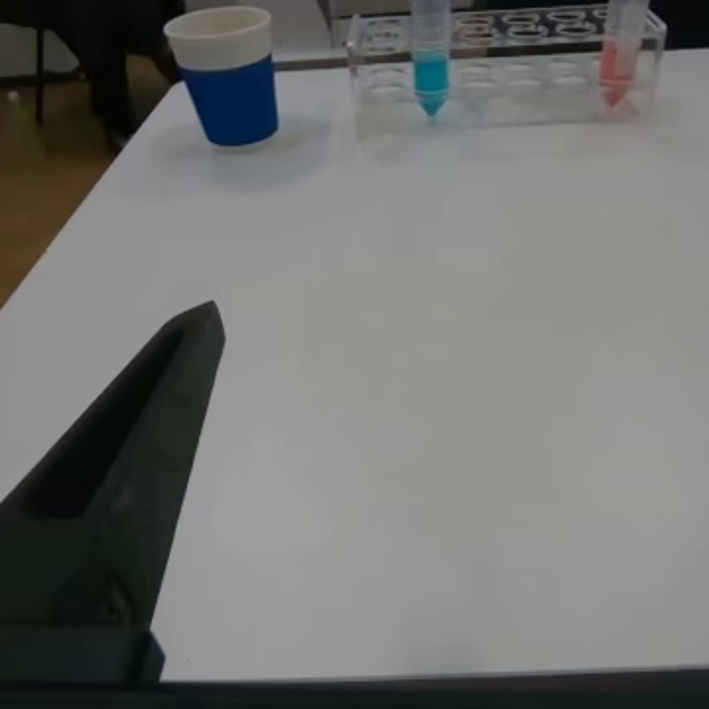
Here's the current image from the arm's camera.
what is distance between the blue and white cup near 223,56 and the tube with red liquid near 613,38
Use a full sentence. The estimated distance from the tube with red liquid near 613,38 to the blue and white cup near 223,56 is 0.289 m.
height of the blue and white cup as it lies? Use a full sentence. The blue and white cup rises 0.092 m from the tabletop.
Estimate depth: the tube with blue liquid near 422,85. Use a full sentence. Looking through the camera, the tube with blue liquid near 422,85 is about 0.496 m away.
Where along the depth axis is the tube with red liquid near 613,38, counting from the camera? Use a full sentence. The picture puts the tube with red liquid near 613,38 at a depth of 0.480 m.
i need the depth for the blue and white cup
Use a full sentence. The camera sees the blue and white cup at a depth of 0.448 m.
